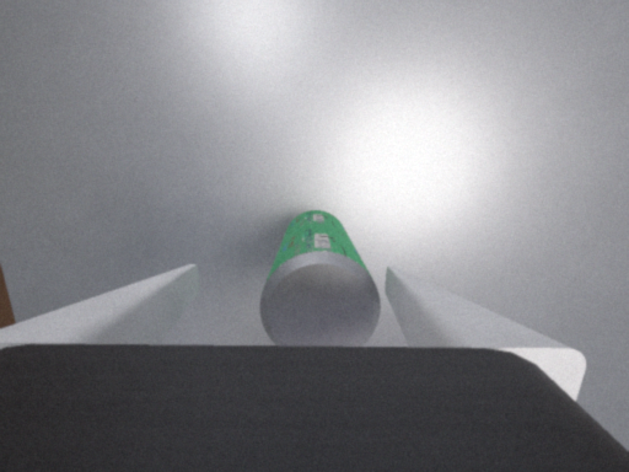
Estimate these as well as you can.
> camera distance: the can at [318, 288] less than the spot at [12, 89]?
Yes
> distance from camera to the spot at [150, 114] in centimeters?
Approx. 23.0 centimetres
> Does the gap between the lens and the spot at [426, 117] exceed 10 centimetres?
Yes
> Is the spot at [606, 274] or is the spot at [430, 68] the farther one from the camera?
The spot at [606, 274]
> How far into the scene is the spot at [616, 373], counting from the camera in centimeters?
Approx. 28.9 centimetres
> Depth to the spot at [538, 80], please. (in centimeters)
Approx. 22.8 centimetres
